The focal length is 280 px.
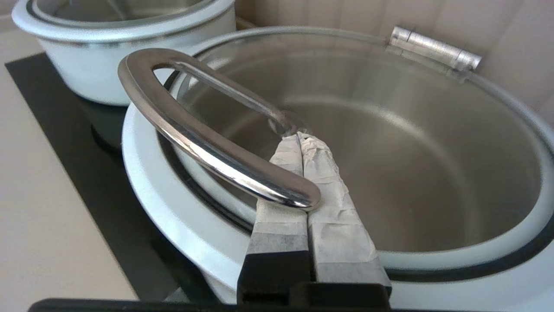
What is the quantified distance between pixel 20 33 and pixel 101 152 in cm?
54.6

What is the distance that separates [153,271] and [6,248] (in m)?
0.169

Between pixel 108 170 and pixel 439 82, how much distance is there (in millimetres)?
422

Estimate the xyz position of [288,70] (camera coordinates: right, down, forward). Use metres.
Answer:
(0.011, -0.105, 0.334)

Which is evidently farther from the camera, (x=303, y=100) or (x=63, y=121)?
(x=63, y=121)

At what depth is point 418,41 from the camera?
0.338 metres

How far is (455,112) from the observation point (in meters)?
0.288

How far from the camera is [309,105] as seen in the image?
0.353 meters

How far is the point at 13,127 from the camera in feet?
1.395

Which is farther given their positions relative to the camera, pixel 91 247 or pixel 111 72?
pixel 111 72

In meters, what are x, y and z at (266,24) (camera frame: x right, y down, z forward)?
(-0.027, -0.291, 0.602)

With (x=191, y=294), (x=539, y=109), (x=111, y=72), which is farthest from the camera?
(x=111, y=72)

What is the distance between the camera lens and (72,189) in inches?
13.36

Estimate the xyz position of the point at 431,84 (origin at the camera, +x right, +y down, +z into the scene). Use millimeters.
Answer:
(178, -84, 318)

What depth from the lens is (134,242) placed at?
0.287 meters

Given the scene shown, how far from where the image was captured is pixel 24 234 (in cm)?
29.9

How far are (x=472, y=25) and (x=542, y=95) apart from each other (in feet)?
0.360

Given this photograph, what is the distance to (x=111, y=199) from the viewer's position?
0.325 metres

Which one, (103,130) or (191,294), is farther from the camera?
(103,130)

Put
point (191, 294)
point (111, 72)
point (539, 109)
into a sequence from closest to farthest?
point (191, 294)
point (539, 109)
point (111, 72)

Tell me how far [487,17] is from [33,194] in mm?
576

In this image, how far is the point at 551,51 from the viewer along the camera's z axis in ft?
0.920

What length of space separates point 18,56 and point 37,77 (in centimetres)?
13.9
